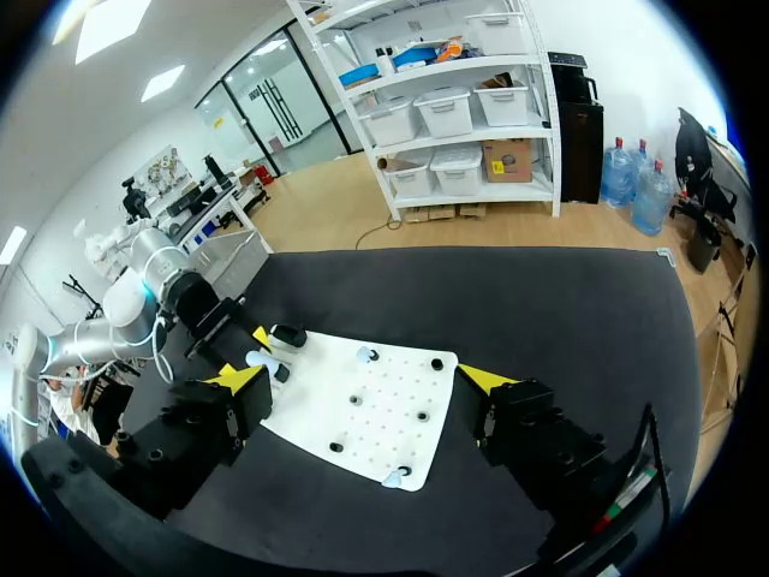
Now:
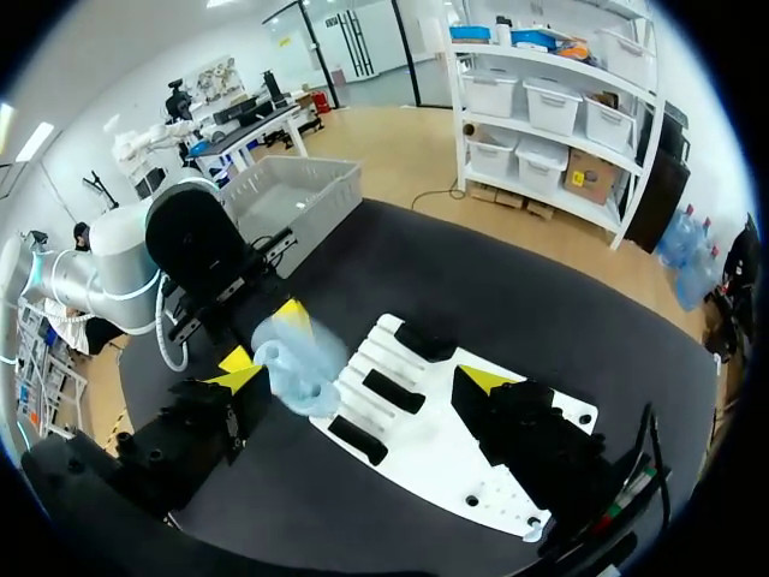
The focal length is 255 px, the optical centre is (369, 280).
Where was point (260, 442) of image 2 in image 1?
hidden
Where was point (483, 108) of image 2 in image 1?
[389, 139]
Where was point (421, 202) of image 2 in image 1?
[363, 241]
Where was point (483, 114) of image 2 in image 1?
[391, 145]
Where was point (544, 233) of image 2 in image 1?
[484, 229]
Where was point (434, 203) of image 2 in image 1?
[375, 239]
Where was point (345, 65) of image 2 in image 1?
[278, 132]
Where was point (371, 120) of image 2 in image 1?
[310, 180]
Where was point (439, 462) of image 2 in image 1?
[310, 419]
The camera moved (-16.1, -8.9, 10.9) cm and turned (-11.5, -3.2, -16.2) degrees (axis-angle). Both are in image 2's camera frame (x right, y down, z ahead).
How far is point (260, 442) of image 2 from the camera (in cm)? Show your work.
Match in image 1: hidden, so can't triangulate
Estimated depth ≈ 24.4 cm
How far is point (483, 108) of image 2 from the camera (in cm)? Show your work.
Match in image 1: (389, 139)
Lens distortion: too large to triangulate
Estimated depth ≈ 103.9 cm
